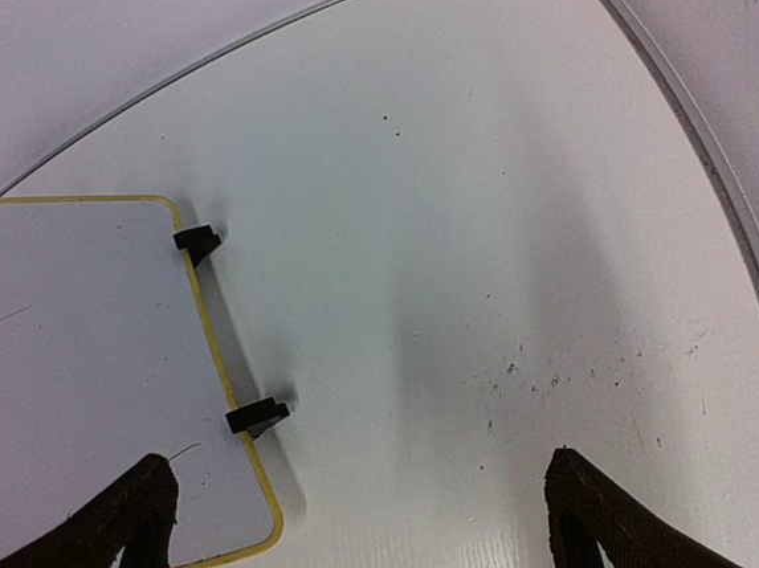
Is the black clip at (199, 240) lost if only the left half of the frame is kept?
A. yes
B. no
B. no
If the black clip were removed, would the number of items to the left of the gripper, from the camera's view, go down?
A. yes
B. no
A. yes
